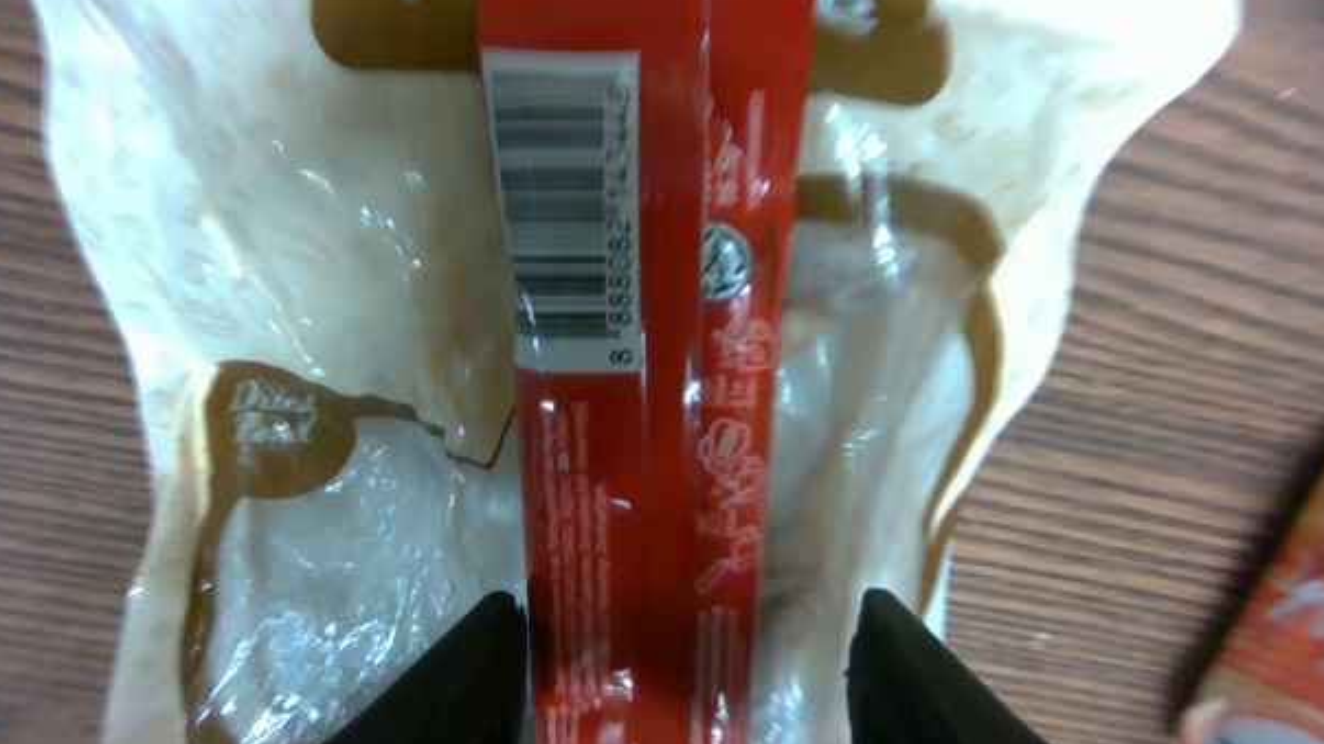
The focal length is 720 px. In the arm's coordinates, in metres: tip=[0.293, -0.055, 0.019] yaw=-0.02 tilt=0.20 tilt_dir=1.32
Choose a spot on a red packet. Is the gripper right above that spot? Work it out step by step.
Red packet: at (1283, 714)
Going straight down, the gripper lands at: (670, 631)
Gap right in the picture ≈ 0.101 m
Gap up in the picture ≈ -0.025 m
Picture right, in the arm's axes = (cos(yaw), sin(yaw)) = (cos(-0.02), sin(-0.02)) = (1.000, -0.020)
Picture up, in the arm's axes = (-sin(yaw), cos(yaw)) = (0.020, 1.000)
Move = gap right * picture right + gap up * picture up = 0.101 * (1.000, -0.020) + (-0.025) * (0.020, 1.000) = (0.101, -0.027) m
Goal = tip + move = (0.293, -0.055) + (0.101, -0.027) = (0.394, -0.082) m
Distance to move = sqrt(0.101^2 + (-0.027)^2) = 0.105 m
Lined up (within 0.02 m)? 0.105 >= 0.02, so no
